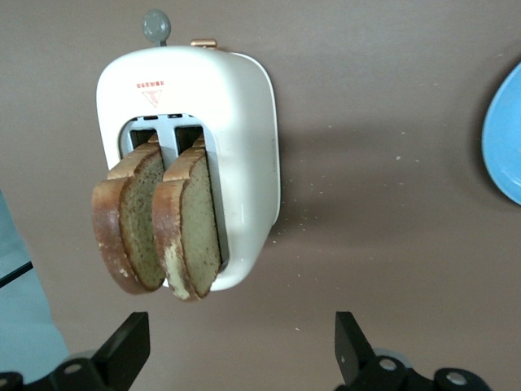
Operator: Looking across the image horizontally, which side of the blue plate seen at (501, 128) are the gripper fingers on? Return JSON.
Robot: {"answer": "left"}
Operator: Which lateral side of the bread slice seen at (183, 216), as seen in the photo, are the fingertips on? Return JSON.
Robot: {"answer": "right"}
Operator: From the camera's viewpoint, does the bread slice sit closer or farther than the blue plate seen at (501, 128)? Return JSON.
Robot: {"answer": "closer"}
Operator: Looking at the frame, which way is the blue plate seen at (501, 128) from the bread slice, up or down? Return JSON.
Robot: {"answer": "up"}
